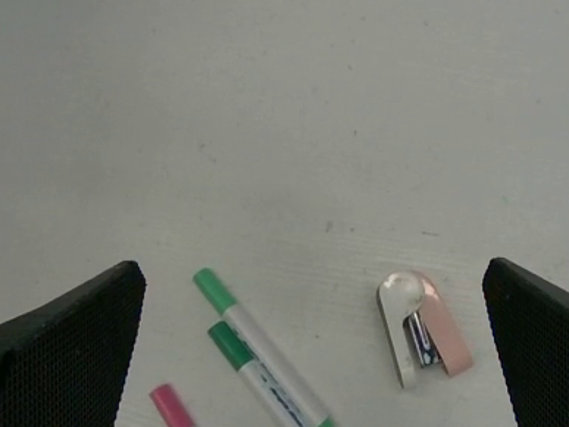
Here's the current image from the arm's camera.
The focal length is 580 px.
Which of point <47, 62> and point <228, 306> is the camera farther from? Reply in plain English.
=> Of point <47, 62> and point <228, 306>, the more distant from the viewpoint is point <47, 62>.
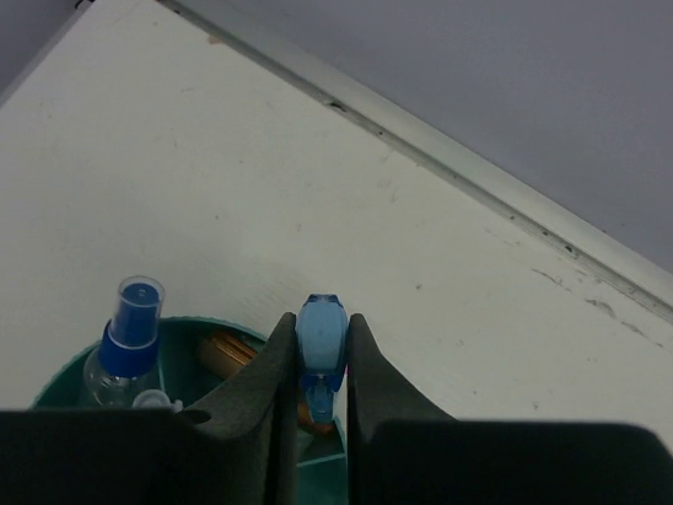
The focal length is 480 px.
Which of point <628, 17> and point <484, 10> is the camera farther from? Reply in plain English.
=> Of point <628, 17> and point <484, 10>, the more distant from the viewpoint is point <484, 10>.
